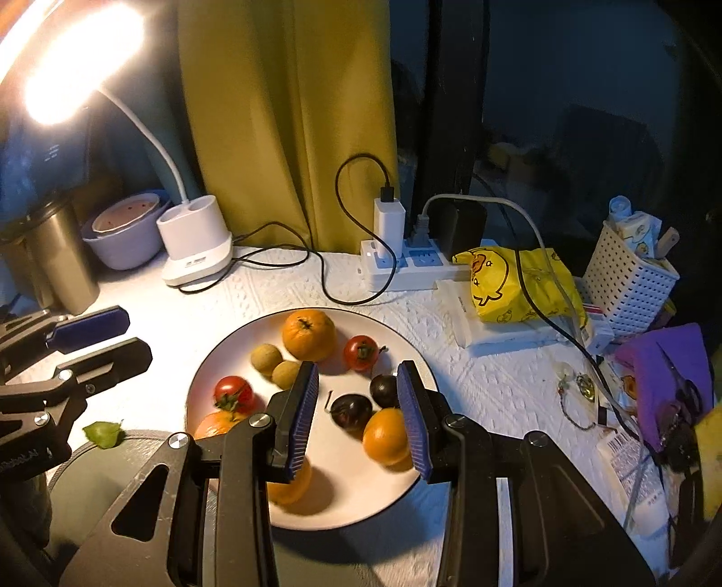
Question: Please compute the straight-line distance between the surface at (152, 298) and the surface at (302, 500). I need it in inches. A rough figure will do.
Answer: Best guess: 11 inches.

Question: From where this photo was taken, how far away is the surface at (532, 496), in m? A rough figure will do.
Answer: Somewhere near 0.05 metres.

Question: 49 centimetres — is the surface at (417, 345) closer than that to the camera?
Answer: yes

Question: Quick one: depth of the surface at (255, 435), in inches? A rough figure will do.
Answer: About 3 inches.

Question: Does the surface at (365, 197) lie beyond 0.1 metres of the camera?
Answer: yes

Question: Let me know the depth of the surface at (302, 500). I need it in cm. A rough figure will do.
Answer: Its depth is about 13 centimetres.

